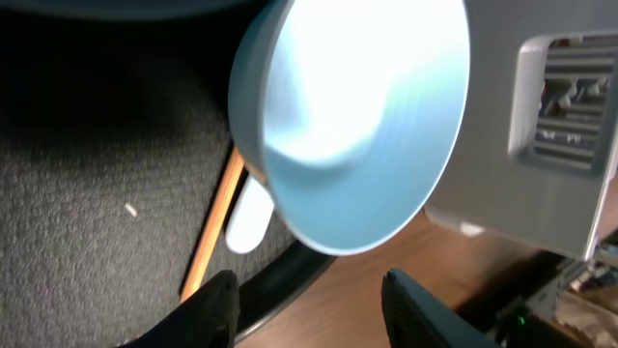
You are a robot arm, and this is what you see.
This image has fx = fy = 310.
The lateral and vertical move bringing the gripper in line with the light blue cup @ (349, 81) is two centimetres to the right and four centimetres up.
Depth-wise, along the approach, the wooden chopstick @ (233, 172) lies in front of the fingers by six centimetres.
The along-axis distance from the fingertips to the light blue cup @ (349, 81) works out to ten centimetres.
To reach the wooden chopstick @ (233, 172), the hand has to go left.
